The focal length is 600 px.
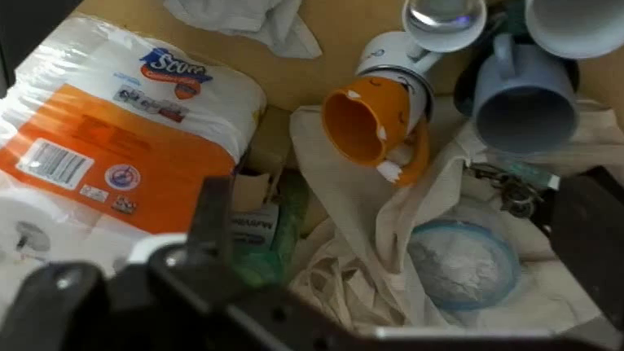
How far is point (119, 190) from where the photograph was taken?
2.005 ft

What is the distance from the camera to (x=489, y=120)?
58.3 centimetres

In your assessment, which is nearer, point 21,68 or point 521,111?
point 521,111

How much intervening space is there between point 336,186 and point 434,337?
0.744 meters

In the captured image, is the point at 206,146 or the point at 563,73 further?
the point at 206,146

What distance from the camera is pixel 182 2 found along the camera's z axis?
0.610 meters

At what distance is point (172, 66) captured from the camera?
75.4cm

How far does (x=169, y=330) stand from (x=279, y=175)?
66.0 centimetres

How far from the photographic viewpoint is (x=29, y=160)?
1.979 feet

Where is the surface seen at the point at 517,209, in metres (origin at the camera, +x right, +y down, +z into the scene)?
(0.261, 0.042, 0.786)

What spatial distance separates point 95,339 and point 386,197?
74.1 centimetres

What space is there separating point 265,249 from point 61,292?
697 millimetres

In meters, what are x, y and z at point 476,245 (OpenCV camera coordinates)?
(0.214, 0.090, 0.806)

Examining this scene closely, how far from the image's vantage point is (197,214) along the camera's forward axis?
0.136 m

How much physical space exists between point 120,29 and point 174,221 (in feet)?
1.052

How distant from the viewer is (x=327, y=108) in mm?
637

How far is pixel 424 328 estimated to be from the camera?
32.46 inches

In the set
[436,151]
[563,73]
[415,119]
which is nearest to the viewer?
[563,73]

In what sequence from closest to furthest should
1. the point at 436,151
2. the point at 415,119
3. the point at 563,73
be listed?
the point at 563,73 → the point at 415,119 → the point at 436,151

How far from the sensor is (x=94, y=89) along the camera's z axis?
696 mm

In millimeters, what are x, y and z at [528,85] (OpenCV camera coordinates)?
(186, -78, 525)

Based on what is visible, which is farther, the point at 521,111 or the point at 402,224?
the point at 402,224

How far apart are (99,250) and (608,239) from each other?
1.777 feet
